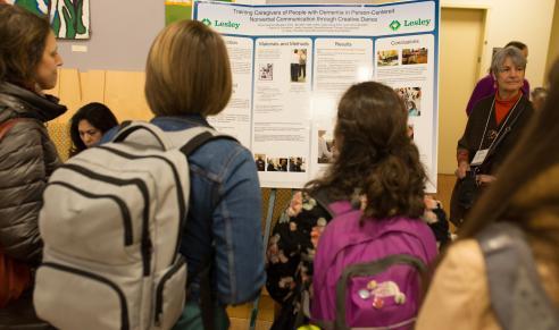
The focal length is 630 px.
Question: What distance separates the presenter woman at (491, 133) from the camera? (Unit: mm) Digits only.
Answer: 3004

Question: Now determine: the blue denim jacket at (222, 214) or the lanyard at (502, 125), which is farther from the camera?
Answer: lanyard

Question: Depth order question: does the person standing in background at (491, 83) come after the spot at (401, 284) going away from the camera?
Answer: yes

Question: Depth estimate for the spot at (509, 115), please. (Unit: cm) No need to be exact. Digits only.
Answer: 295

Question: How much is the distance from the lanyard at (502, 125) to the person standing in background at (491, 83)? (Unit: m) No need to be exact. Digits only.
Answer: 1.07

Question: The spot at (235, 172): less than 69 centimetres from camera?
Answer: no

